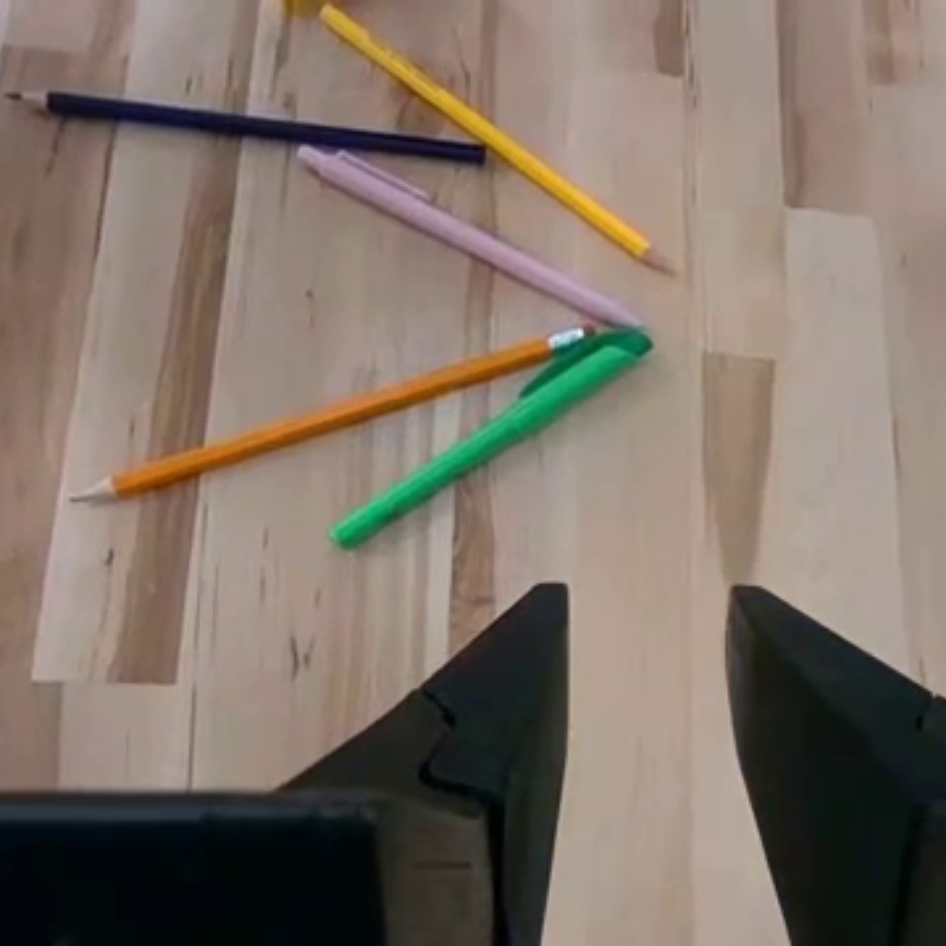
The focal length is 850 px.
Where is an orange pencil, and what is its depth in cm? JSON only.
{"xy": [206, 458], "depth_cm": 29.6}
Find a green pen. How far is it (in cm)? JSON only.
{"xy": [605, 356], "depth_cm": 32.6}
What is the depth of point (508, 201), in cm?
34.4
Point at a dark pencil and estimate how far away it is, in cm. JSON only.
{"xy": [85, 106], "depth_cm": 31.4}
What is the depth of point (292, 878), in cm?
3.6
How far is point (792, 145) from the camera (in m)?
0.377
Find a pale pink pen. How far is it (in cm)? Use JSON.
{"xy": [342, 169], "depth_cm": 32.8}
